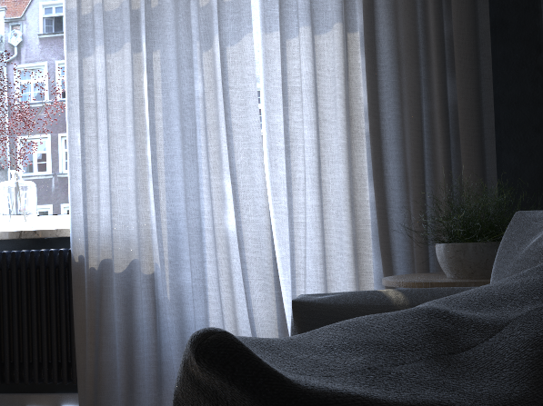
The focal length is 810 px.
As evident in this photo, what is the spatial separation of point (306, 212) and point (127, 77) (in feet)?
3.24

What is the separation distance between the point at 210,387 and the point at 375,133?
284cm

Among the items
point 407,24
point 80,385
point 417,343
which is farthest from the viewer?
point 80,385

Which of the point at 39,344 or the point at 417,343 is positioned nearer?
the point at 417,343

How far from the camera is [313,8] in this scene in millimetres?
3336

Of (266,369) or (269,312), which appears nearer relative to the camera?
(266,369)

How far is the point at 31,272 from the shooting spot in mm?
3597

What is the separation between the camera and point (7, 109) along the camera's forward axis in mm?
3717

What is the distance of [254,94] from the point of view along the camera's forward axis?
11.2 feet

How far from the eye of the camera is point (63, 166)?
3.98 m

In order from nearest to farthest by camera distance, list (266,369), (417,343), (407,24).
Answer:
1. (266,369)
2. (417,343)
3. (407,24)

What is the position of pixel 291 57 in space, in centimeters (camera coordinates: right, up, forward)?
(8, 60, 334)

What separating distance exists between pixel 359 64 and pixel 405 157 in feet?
1.38

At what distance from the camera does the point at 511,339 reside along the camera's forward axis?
24.1 inches

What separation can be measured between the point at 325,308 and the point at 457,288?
1.17ft

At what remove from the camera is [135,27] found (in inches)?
137

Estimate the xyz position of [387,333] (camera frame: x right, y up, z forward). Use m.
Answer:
(0.09, -0.10, 0.63)

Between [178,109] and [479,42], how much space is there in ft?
4.20

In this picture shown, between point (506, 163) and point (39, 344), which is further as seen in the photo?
point (39, 344)

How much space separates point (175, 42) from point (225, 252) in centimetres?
94

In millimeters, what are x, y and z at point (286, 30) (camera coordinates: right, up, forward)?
(60, 718, 3345)

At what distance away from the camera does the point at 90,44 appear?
11.5ft

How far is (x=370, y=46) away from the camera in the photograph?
328 centimetres
